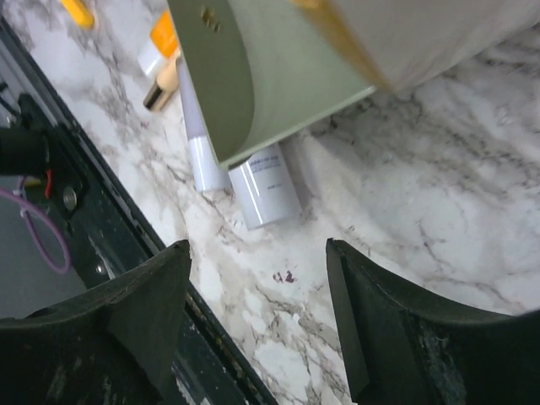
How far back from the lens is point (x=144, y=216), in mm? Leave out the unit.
365
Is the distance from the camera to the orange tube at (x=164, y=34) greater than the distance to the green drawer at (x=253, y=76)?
Yep
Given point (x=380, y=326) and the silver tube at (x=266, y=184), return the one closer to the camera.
point (x=380, y=326)
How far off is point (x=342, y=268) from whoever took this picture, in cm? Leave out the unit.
12
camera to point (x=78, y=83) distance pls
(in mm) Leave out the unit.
406
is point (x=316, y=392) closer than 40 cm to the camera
Yep
